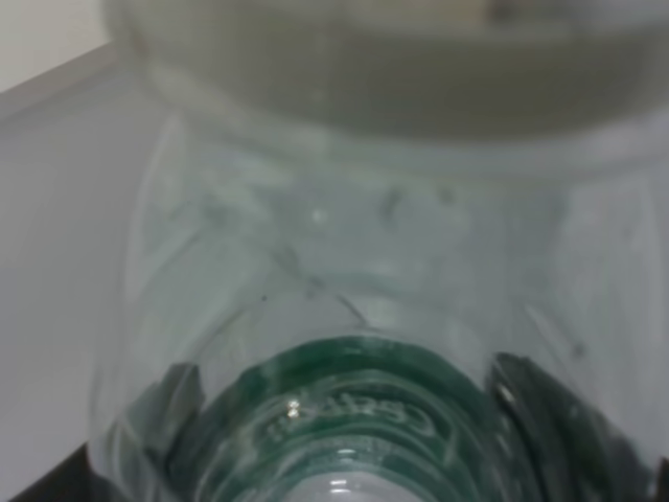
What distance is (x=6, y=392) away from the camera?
417 millimetres

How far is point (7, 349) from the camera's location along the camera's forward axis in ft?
1.387

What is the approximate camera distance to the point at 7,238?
43.0 cm

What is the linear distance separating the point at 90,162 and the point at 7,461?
0.200 m

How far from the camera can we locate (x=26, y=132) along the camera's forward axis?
408 millimetres

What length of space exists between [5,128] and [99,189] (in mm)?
67

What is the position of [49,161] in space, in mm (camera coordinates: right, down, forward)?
(-190, -60, 426)

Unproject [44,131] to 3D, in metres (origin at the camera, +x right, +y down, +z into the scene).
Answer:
(-0.188, -0.077, 0.413)

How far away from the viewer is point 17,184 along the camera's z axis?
1.404ft

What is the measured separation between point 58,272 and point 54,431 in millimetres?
104

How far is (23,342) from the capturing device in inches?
16.69

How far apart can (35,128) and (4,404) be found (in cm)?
17.9

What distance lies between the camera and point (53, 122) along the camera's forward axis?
1.348 ft

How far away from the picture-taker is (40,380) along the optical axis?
1.379 ft

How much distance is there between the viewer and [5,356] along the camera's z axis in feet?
1.385

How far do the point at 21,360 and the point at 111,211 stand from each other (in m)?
0.113

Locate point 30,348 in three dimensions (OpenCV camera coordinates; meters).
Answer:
(-0.201, 0.064, 0.423)
